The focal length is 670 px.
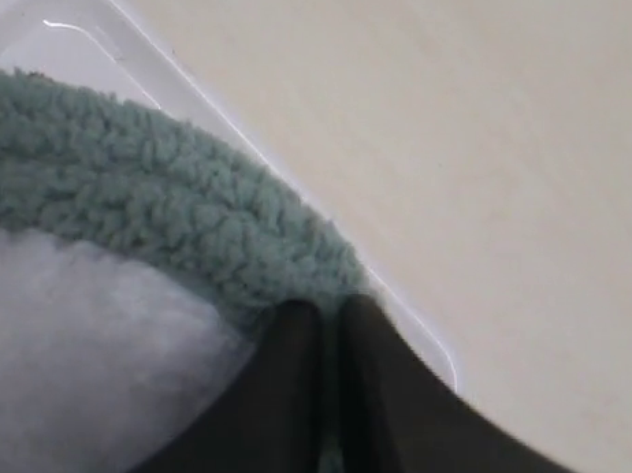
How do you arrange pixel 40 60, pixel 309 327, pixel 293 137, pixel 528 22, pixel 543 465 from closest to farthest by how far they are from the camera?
pixel 543 465 < pixel 309 327 < pixel 40 60 < pixel 293 137 < pixel 528 22

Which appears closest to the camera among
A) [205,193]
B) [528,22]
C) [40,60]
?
[205,193]

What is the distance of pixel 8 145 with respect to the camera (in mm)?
120

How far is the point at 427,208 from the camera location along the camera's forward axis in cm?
32.1

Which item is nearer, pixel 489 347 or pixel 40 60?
pixel 40 60

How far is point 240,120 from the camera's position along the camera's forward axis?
0.296 meters

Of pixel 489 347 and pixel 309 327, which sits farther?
pixel 489 347

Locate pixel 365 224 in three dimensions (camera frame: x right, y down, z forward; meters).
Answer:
(0.023, -0.005, 0.311)

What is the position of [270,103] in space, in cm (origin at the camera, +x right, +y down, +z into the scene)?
(-2.1, -6.1, 30.2)

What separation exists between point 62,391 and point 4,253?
27 millimetres

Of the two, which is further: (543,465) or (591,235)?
(591,235)

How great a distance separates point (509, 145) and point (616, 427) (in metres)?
0.146

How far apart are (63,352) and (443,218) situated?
22.7cm

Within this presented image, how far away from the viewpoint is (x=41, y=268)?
125mm

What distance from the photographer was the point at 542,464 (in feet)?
0.223

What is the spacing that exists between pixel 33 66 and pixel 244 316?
0.197 m

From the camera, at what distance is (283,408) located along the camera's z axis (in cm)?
8.2

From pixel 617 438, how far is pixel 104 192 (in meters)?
0.305

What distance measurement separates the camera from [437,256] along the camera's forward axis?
0.320m

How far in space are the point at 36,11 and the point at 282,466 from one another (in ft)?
0.853

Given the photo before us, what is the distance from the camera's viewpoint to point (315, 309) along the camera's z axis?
0.376 feet

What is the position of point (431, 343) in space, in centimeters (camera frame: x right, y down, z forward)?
(5.3, 4.9, 31.2)

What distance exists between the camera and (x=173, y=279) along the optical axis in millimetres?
128
